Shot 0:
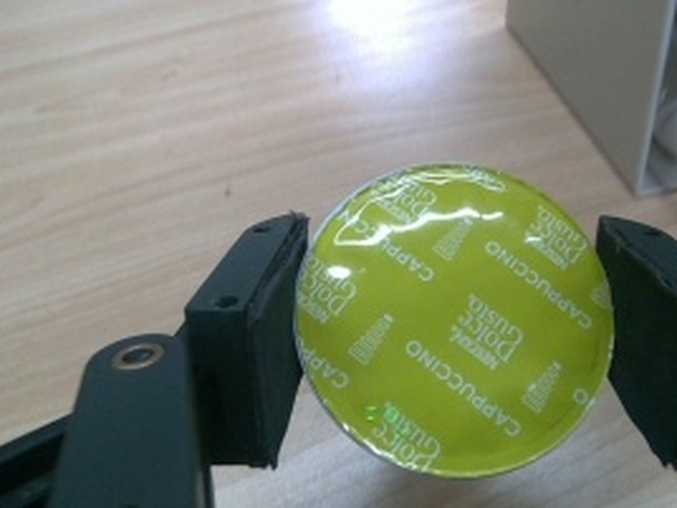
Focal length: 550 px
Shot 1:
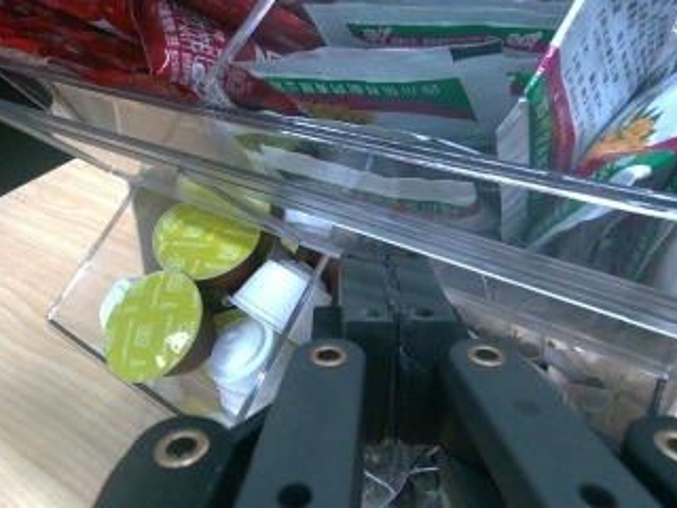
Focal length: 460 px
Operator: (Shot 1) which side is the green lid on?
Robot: left
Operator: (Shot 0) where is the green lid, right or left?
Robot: right
